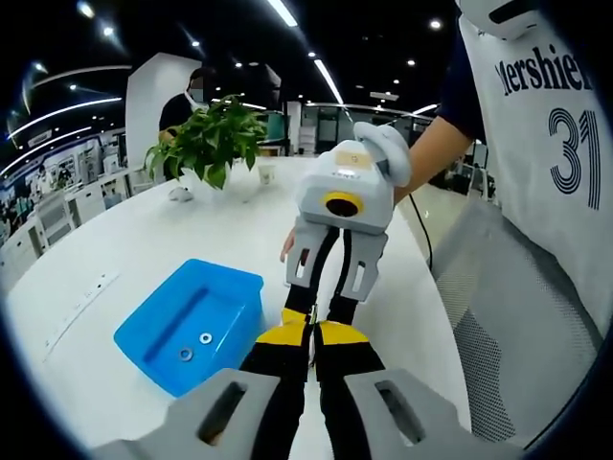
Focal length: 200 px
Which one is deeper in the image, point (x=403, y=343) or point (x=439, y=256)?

point (x=439, y=256)

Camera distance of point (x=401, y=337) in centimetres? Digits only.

20.7

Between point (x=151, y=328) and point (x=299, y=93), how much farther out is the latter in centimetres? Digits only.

498.1

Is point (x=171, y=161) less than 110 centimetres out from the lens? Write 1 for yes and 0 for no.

1

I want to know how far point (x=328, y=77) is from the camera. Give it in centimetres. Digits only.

376.7

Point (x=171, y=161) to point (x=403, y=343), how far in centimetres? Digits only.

69.4

